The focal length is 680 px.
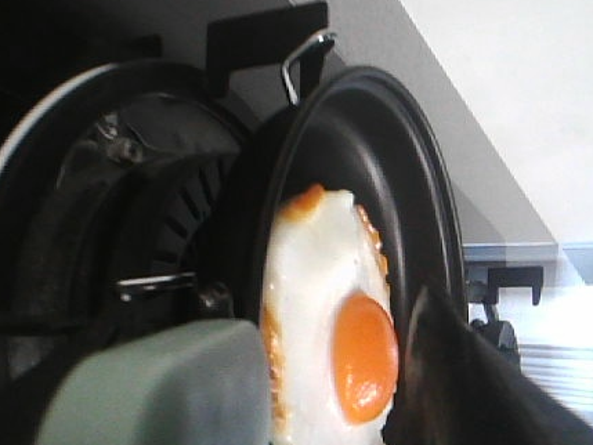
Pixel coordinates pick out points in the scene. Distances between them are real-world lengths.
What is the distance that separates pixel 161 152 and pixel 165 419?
169 mm

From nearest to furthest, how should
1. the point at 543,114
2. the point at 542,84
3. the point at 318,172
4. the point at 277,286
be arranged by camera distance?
the point at 277,286 → the point at 318,172 → the point at 542,84 → the point at 543,114

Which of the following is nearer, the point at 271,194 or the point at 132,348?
the point at 132,348

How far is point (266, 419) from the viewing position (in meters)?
0.120

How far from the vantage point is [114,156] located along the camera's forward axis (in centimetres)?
21.9

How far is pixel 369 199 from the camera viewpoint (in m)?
0.260

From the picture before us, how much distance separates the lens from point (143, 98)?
0.229m

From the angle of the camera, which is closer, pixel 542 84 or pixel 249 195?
pixel 249 195

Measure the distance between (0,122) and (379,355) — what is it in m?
0.139

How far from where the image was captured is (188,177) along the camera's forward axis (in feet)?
0.712

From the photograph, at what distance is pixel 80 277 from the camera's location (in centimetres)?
19.7

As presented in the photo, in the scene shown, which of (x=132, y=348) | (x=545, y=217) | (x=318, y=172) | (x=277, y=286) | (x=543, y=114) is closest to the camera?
(x=132, y=348)

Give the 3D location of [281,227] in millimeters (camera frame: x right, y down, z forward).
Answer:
(-4, 1, 190)

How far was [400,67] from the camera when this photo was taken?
50.6 centimetres

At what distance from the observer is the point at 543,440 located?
7.9 cm

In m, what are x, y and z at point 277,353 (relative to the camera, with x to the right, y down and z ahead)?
(-0.005, 0.034, 0.179)

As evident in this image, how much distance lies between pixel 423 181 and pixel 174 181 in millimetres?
101

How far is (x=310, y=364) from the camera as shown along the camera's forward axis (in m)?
0.195

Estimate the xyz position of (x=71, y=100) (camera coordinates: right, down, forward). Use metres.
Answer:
(-0.067, -0.037, 0.202)

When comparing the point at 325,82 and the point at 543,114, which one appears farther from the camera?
the point at 543,114

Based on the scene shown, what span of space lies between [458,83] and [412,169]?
40.8 cm

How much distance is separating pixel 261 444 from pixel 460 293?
0.586 feet

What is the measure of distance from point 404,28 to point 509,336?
0.931 ft
